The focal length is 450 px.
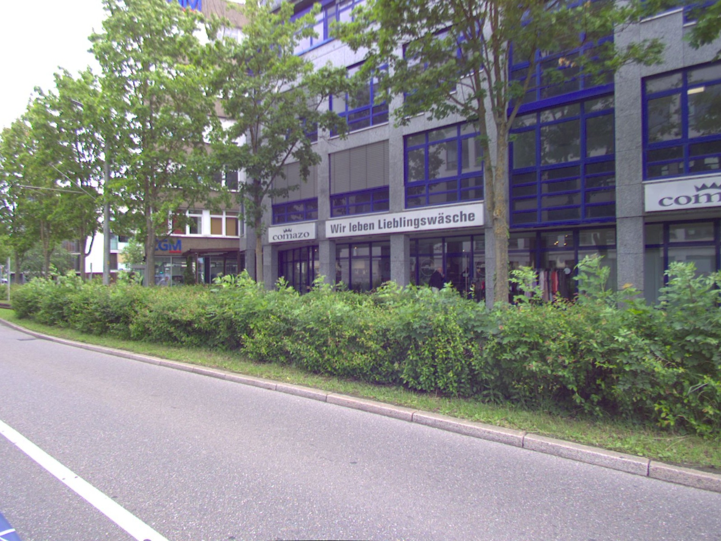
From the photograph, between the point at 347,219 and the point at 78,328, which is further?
the point at 347,219

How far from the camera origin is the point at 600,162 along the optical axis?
14045mm

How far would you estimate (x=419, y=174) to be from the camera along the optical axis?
18840 mm

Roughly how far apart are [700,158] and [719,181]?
0.81 meters

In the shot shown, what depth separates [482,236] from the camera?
18561 millimetres

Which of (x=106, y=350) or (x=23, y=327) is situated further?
(x=23, y=327)

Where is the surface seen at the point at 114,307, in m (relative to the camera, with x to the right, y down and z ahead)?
(-5.96, 0.87, 10.47)

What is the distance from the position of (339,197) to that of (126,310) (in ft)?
36.0

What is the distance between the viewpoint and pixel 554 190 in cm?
1470

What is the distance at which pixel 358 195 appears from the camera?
1876 cm

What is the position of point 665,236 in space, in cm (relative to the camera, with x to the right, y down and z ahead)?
(946, -104, 1481)

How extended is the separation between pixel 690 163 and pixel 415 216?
7.88 m

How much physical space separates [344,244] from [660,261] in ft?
41.5

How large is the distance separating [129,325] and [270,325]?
468 centimetres

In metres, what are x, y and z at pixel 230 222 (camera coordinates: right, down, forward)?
(-9.55, -3.45, 32.40)

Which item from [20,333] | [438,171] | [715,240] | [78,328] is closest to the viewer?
[78,328]

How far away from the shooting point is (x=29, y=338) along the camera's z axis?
12244mm

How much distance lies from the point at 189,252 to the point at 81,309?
50.0 feet

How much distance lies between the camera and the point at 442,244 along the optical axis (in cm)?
2066

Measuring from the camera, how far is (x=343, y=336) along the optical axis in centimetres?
649

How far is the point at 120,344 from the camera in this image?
32.3 feet

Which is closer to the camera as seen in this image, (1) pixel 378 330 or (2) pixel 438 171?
(1) pixel 378 330

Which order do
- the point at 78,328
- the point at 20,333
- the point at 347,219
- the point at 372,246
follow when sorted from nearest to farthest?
the point at 78,328 < the point at 20,333 < the point at 347,219 < the point at 372,246
